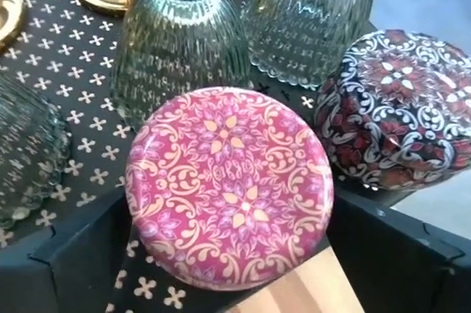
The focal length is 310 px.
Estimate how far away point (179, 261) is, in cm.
7.7
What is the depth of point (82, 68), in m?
0.153
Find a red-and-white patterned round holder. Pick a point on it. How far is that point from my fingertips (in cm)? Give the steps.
Where the fingertips would meet: pixel (233, 197), depth ≈ 10.9 cm
Red-and-white patterned round holder: pixel (409, 111), depth ≈ 10.0 cm
Forward = object depth - fingertip depth = 10.0 - 10.9 = -0.9 cm
Right of the fingertips ≈ 5.7 cm
Down from the fingertips ≈ -2.9 cm
Total distance = sqrt(forward^2 + right^2 + down^2) = sqrt((-0.9)^2 + 5.7^2 + (-2.9)^2) = 6.5 cm
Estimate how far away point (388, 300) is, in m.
0.074
